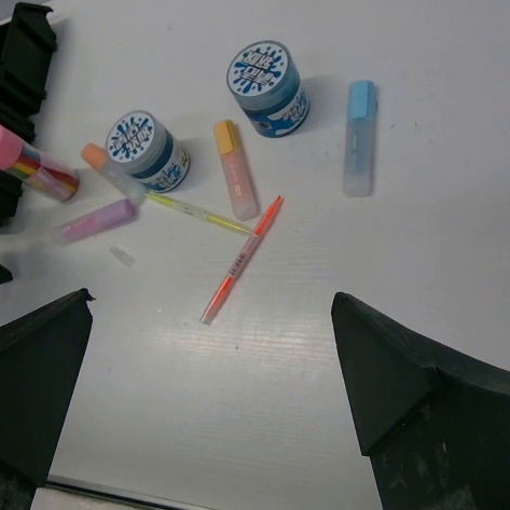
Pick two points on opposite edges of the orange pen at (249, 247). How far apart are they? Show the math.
Physical span ≈ 14.4 cm
Opposite edges: (204, 322), (281, 196)
Apparent span = √((281 - 204)² + (322 - 196)²) = 148 px
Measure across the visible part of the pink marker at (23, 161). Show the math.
Physical span ≈ 3.8 cm
Opposite edges: (15, 176), (32, 147)
Apparent span = √((32 - 15)² + (176 - 147)²) = 34 px
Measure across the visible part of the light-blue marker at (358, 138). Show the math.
Physical span ≈ 2.5 cm
Opposite edges: (346, 138), (374, 139)
Apparent span = √((374 - 346)² + (139 - 138)²) = 28 px
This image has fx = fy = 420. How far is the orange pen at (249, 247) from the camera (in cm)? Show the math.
Distance = focal length · physical span / apparent span = 420 · 14.4 / 148 = 40.9 cm
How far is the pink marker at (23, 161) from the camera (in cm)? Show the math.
Distance = focal length · physical span / apparent span = 420 · 3.8 / 34 = 46.9 cm
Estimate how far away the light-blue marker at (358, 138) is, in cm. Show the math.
Distance = focal length · physical span / apparent span = 420 · 2.5 / 28 = 37.5 cm
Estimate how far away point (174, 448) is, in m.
0.39
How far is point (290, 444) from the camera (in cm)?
34.7
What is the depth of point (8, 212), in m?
0.56
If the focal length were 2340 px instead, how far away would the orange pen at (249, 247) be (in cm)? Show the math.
Distance = focal length · physical span / apparent span = 2340 · 14.4 / 148 = 227.7 cm
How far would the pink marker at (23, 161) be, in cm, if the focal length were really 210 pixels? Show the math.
Distance = focal length · physical span / apparent span = 210 · 3.8 / 34 = 23.5 cm
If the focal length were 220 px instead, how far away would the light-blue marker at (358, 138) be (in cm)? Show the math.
Distance = focal length · physical span / apparent span = 220 · 2.5 / 28 = 19.6 cm
